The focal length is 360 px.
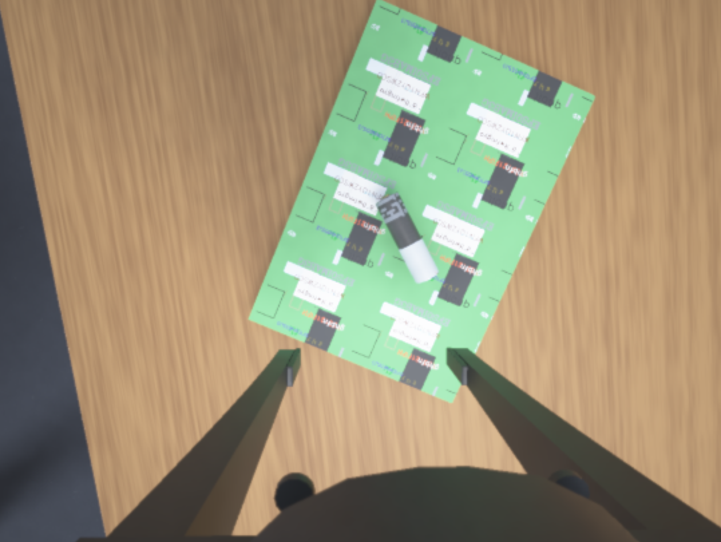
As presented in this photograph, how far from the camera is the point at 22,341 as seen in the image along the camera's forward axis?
1.098m

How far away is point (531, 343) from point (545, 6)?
0.642 feet

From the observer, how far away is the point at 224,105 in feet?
0.687

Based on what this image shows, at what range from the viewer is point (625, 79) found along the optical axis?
0.687 ft

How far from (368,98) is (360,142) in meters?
0.024

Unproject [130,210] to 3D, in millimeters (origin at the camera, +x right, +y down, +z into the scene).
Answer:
(-139, -36, 216)

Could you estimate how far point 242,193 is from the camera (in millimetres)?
215

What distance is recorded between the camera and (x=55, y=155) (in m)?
0.212

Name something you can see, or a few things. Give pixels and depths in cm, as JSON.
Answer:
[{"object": "book", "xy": [455, 181], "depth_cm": 20.6}, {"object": "battery", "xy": [407, 237], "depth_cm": 19.5}]

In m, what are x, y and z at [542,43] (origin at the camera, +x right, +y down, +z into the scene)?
(0.103, -0.130, 0.207)

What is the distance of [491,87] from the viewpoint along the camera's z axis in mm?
201

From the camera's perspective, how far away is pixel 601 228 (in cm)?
21.9

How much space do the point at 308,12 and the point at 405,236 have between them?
0.139 meters

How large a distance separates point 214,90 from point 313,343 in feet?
0.520

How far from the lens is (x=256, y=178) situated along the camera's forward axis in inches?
8.43
